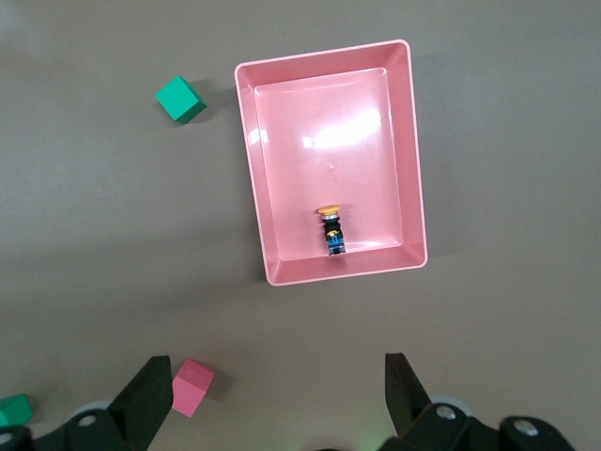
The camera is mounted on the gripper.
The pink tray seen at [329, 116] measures 9.7in across.
